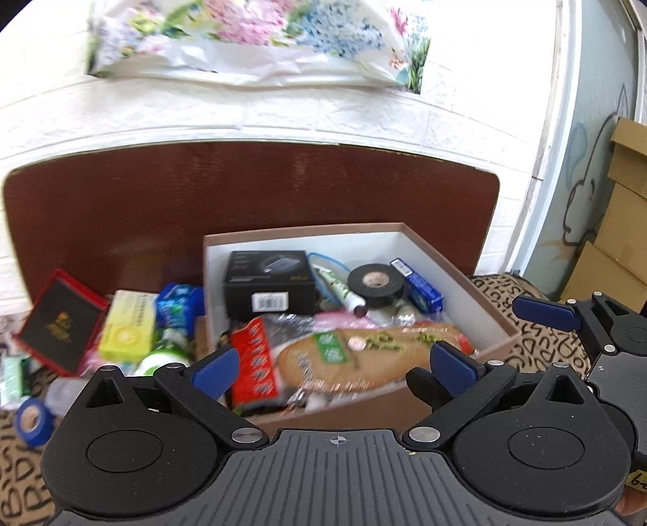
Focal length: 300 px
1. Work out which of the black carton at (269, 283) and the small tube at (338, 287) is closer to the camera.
the black carton
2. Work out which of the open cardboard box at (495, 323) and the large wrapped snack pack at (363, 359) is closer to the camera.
the large wrapped snack pack
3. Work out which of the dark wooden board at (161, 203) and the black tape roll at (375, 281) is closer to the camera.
the dark wooden board
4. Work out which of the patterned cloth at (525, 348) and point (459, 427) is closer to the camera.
point (459, 427)
